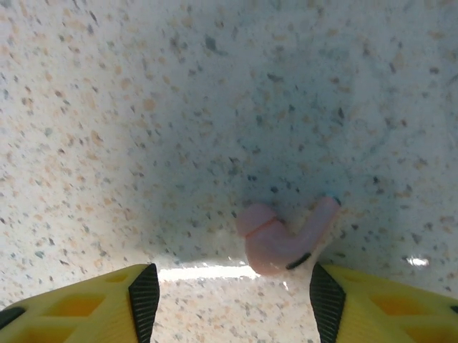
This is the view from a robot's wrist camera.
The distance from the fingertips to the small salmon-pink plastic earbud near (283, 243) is 2.1 cm.
